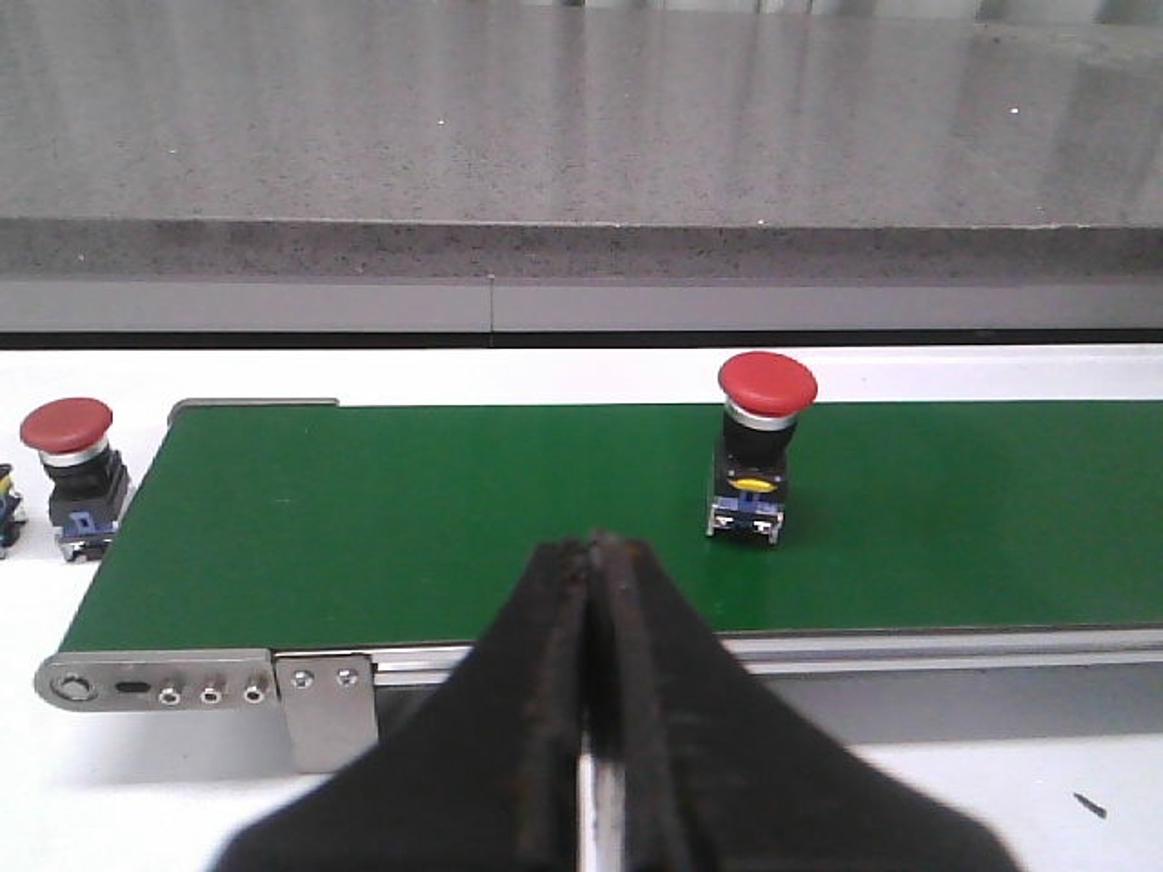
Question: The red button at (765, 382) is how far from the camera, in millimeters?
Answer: 342

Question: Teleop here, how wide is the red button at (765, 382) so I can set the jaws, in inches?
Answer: 1.5

